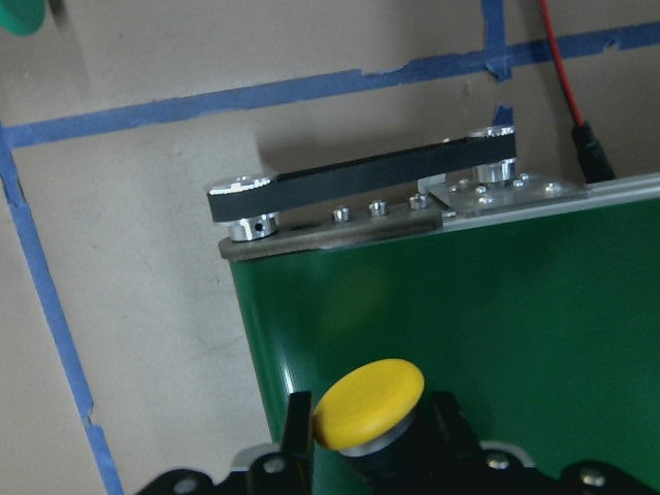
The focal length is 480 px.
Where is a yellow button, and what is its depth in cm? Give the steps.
Location: (367, 402)
Edge pixels: (315, 437), (418, 369)
Size in the image = √((418 - 315)² + (437 - 369)²) = 123 px
Actual size ≈ 3.7 cm
Depth = focal length × actual size / size in the image = 480 × 3.7 / 123 = 14.4 cm
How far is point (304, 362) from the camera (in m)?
0.184
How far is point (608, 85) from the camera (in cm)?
22.5
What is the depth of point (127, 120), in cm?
22.6
